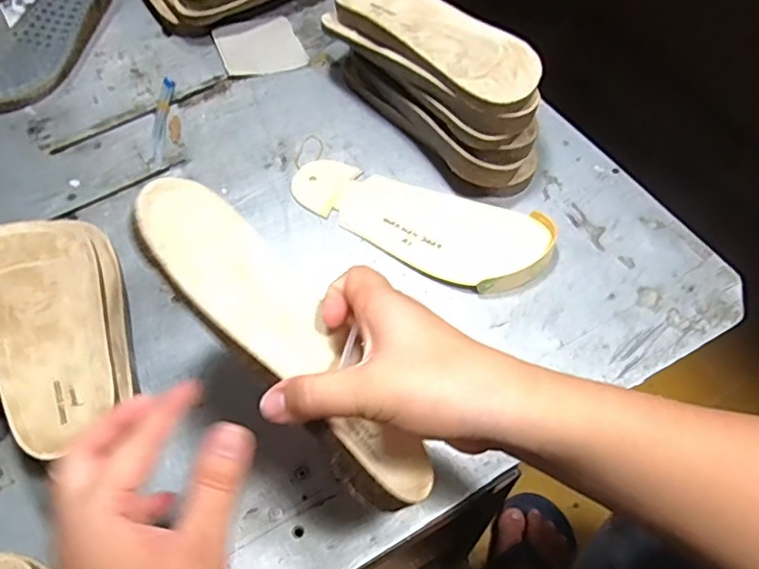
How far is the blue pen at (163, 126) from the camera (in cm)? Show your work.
Opposite edges: (169, 77), (154, 165)
Actual span across the view ≈ 10.2 cm
Apparent span = √((169 − 154)² + (165 − 77)²) = 89 px
Focal length ≈ 580 px
Distance = focal length × actual span ÷ apparent span = 580 × 10.2 ÷ 89 = 66.5 cm
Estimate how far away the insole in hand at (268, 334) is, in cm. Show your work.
Opposite edges: (146, 183), (429, 495)
Actual span across the view ≈ 27.5 cm
Apparent span = √((429 − 146)² + (495 − 183)²) = 421 px
Distance = focal length × actual span ÷ apparent span = 580 × 27.5 ÷ 421 = 37.9 cm
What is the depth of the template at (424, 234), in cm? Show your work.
Opposite edges: (290, 188), (553, 255)
Actual span across the view ≈ 26.4 cm
Apparent span = √((553 − 290)² + (255 − 188)²) = 271 px
Distance = focal length × actual span ÷ apparent span = 580 × 26.4 ÷ 271 = 56.5 cm
